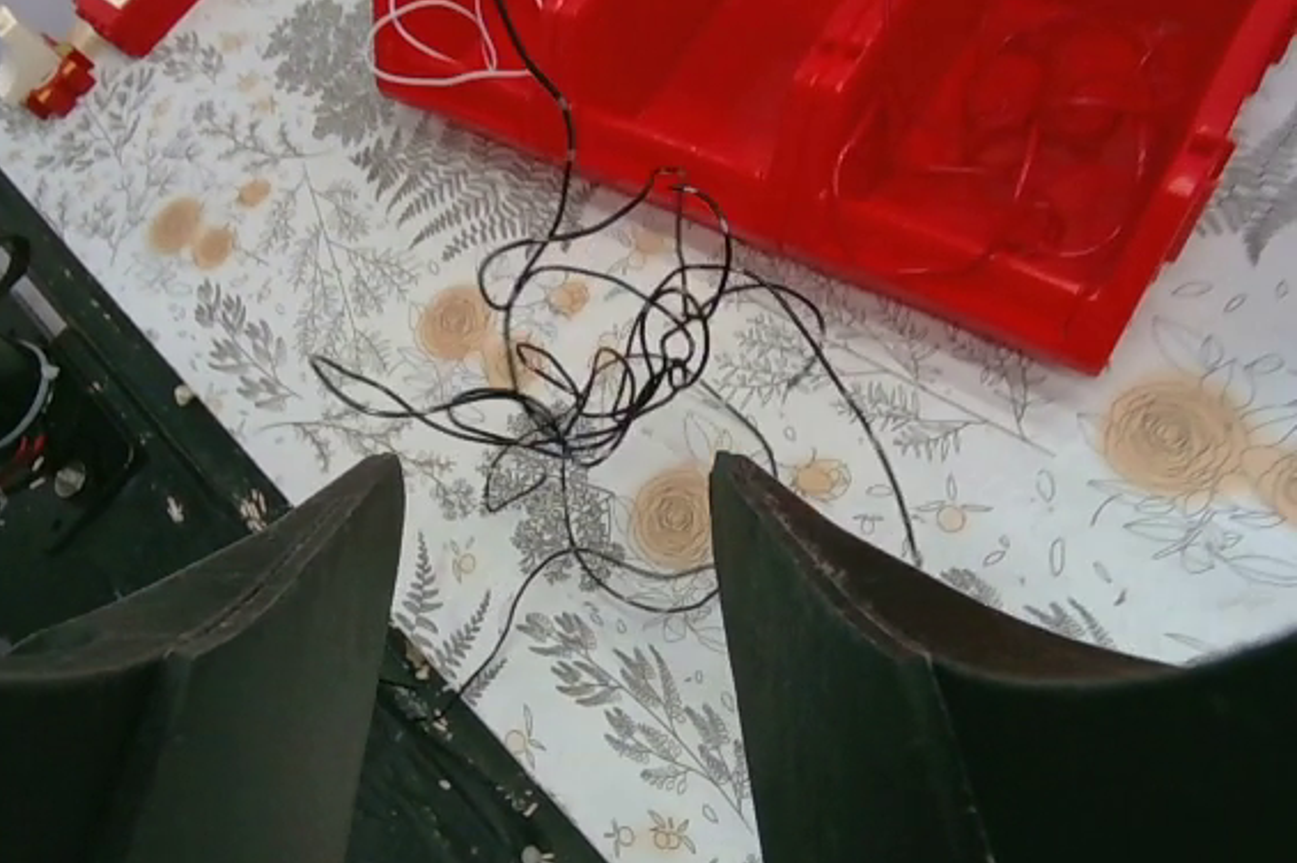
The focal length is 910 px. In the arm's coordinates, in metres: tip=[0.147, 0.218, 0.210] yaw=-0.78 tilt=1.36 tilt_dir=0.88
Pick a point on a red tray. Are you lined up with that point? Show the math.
Red tray: at (953, 51)
Going straight down, the gripper lands at: (764, 657)
Gap right in the image: about 0.105 m
Gap up in the image: about 0.242 m
Image right, in the arm's axes = (cos(yaw), sin(yaw)) = (cos(-0.78), sin(-0.78)) = (0.711, -0.703)
Image up, in the arm's axes = (-sin(yaw), cos(yaw)) = (0.703, 0.711)
Move = gap right * image right + gap up * image up = 0.105 * (0.711, -0.703) + 0.242 * (0.703, 0.711) = (0.245, 0.098) m
New position = tip + move = (0.147, 0.218) + (0.245, 0.098) = (0.392, 0.316) m
Distance to move = sqrt(0.245^2 + 0.098^2) = 0.264 m
Lined up (within 0.02 m)? 0.264 >= 0.02, so no
